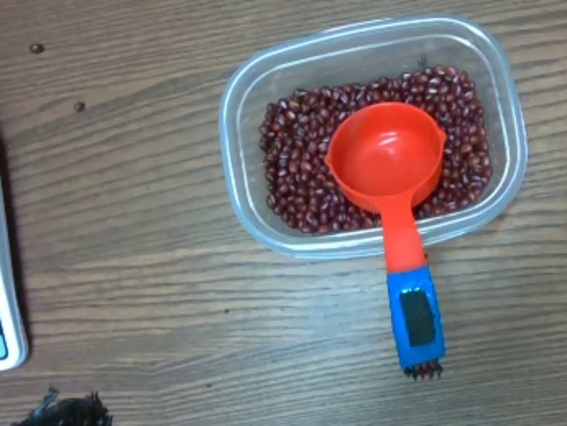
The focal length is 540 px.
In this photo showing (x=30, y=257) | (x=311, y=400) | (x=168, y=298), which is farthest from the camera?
(x=30, y=257)

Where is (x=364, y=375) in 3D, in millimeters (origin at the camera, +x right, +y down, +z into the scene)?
(52, 105, 339)

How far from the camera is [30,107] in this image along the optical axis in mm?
416

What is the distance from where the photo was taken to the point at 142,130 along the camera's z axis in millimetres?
393

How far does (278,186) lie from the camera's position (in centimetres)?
32.5

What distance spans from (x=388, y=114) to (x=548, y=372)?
0.19m

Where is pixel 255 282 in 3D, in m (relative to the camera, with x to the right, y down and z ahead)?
(-0.017, 0.046, 0.362)

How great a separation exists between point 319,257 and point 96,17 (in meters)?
0.25

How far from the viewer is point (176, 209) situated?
0.38m

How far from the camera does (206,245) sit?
0.37 m

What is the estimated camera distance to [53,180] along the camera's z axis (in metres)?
0.41

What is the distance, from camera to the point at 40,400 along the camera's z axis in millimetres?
395

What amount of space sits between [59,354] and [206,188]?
0.15 metres

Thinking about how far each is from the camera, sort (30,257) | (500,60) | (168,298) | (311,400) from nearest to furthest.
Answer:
(500,60) → (311,400) → (168,298) → (30,257)

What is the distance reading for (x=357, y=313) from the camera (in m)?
0.34

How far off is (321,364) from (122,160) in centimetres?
19.6

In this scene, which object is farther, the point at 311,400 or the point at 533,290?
the point at 311,400

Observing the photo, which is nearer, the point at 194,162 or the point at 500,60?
the point at 500,60

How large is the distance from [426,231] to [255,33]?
0.19 m

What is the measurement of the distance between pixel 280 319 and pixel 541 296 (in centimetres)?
16.9

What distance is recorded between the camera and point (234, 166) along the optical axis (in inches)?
11.63

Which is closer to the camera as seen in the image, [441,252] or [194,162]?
[441,252]

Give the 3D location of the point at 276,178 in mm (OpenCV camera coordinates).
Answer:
(-3, -21, 327)
